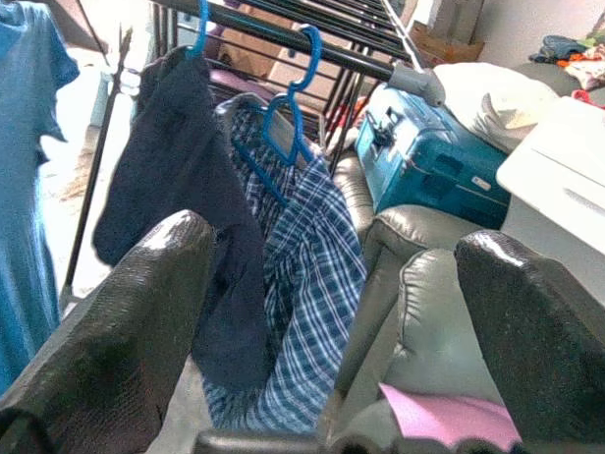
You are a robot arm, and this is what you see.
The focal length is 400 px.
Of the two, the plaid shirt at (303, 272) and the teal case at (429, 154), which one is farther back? The teal case
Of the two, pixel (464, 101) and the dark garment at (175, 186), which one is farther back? Pixel (464, 101)
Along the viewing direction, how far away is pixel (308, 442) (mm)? 50 millimeters
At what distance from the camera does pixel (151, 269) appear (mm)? 73 millimeters
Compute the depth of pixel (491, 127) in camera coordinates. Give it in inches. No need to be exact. 34 inches
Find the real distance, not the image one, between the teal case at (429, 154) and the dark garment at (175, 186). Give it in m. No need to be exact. 0.70 meters
